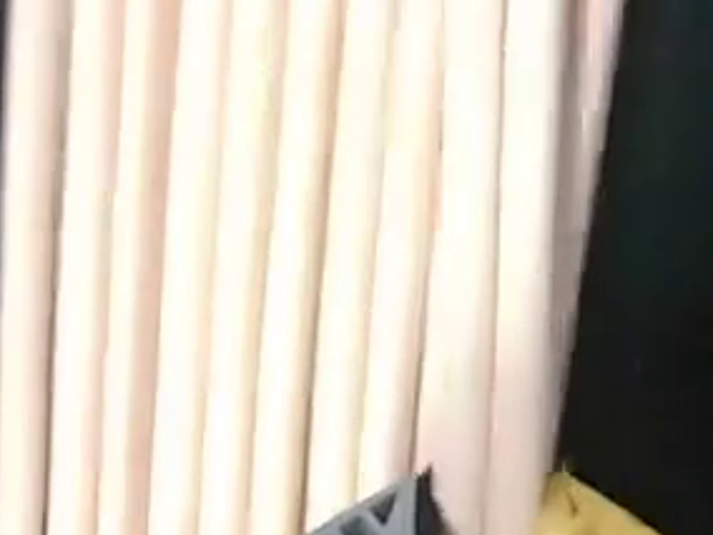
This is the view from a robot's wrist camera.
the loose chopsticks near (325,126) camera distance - 12cm
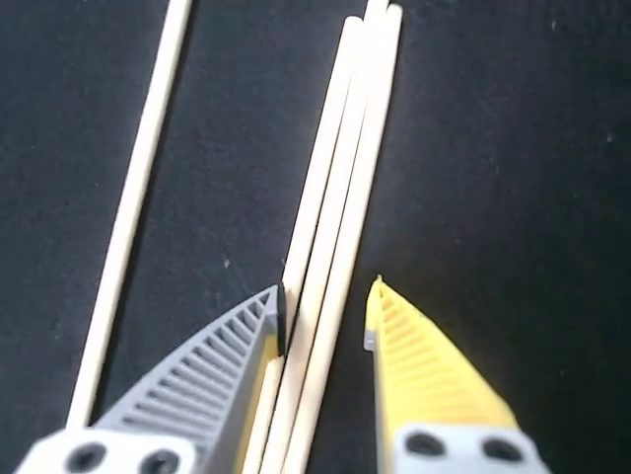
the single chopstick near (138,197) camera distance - 16cm
